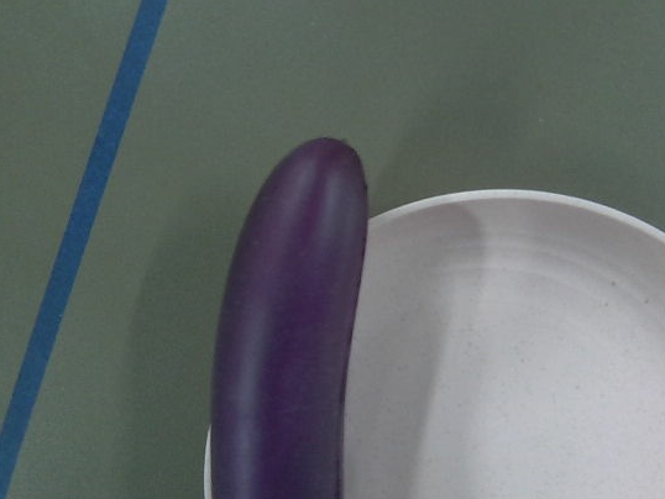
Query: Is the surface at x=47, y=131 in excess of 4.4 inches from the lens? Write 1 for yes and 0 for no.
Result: 1
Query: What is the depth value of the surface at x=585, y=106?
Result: Its depth is about 0.211 metres.
